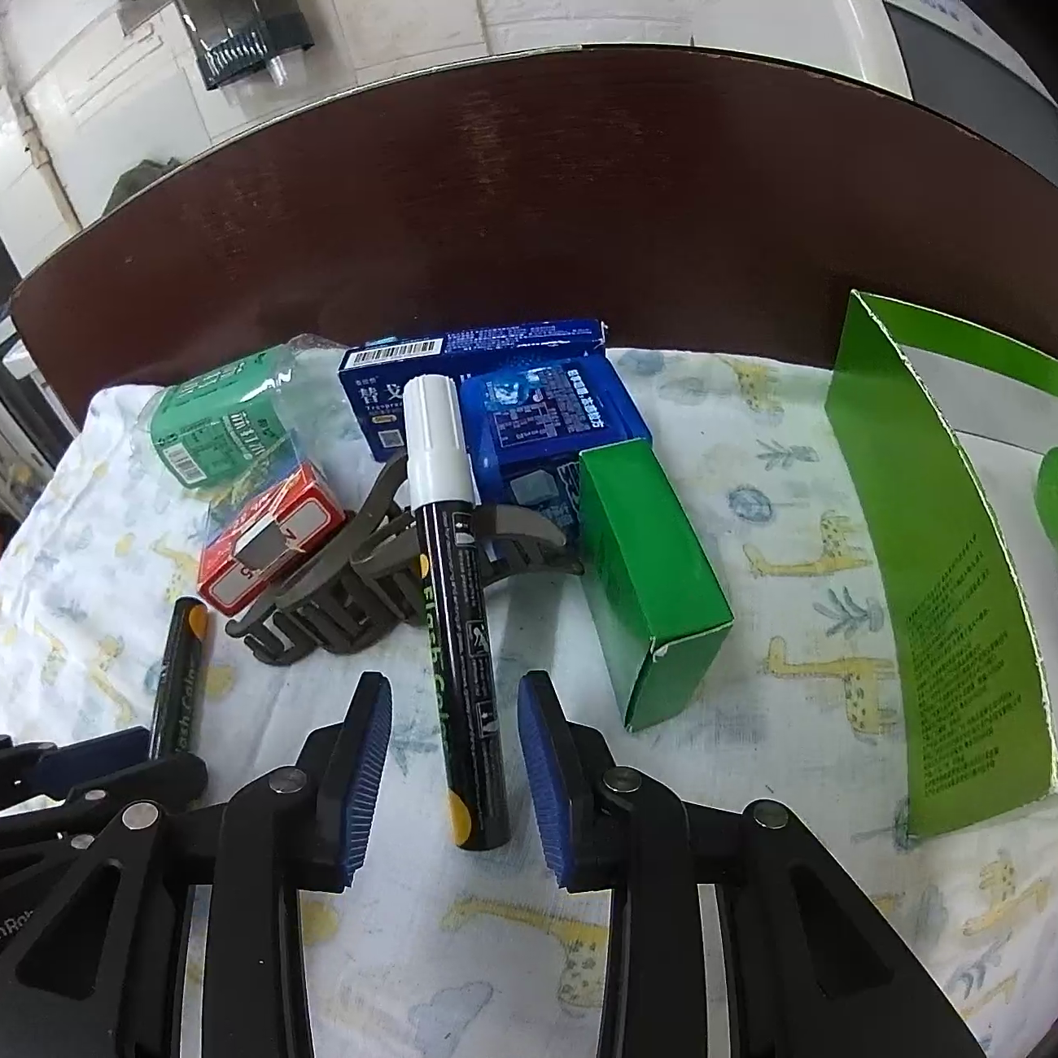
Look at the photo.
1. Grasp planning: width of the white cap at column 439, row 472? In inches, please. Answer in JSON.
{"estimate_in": 0.7}
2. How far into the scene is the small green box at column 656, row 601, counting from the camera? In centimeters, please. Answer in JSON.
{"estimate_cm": 10.0}
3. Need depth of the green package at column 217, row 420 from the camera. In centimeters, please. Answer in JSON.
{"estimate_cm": 22.3}
